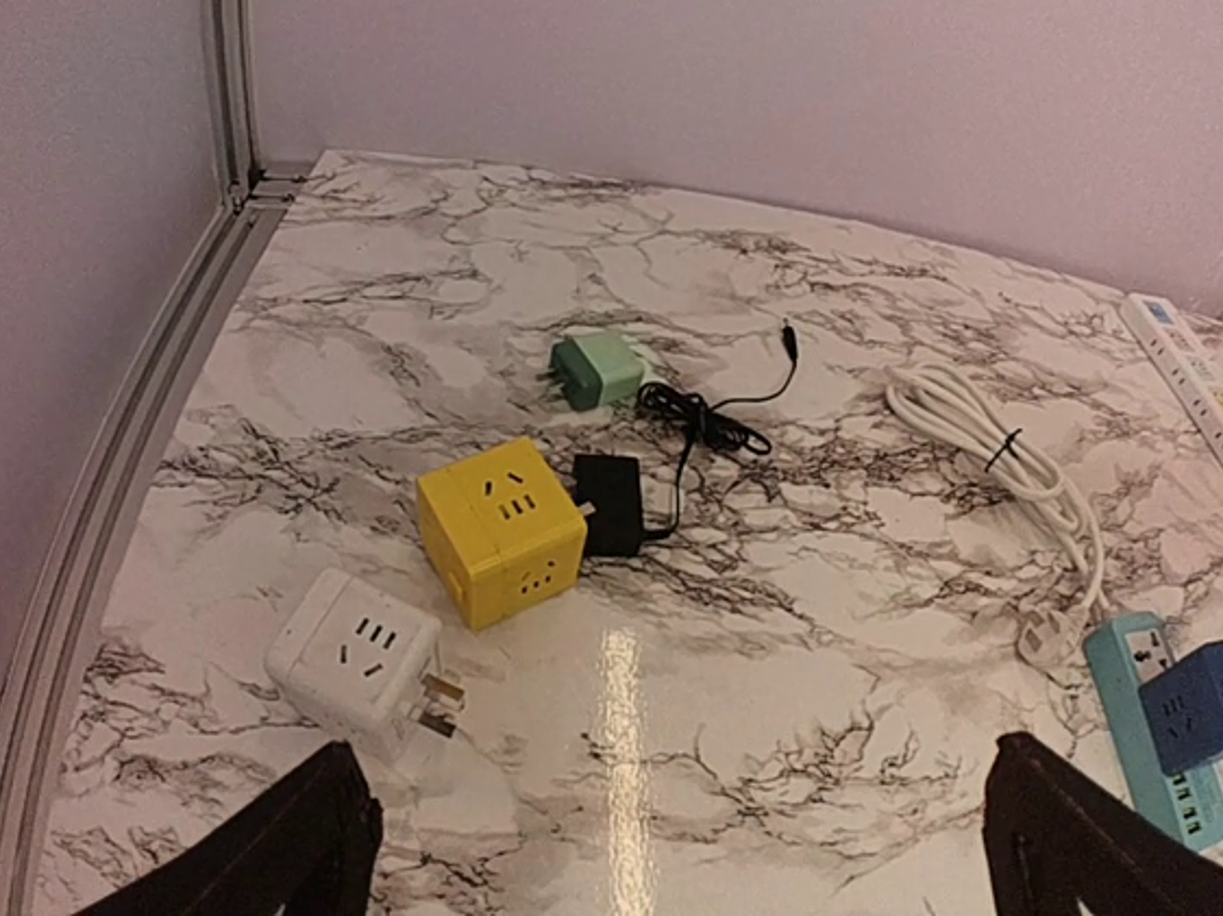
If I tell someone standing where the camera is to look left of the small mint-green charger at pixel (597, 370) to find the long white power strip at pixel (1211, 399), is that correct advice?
No.
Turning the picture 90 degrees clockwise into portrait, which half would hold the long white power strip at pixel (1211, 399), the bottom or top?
Bottom.
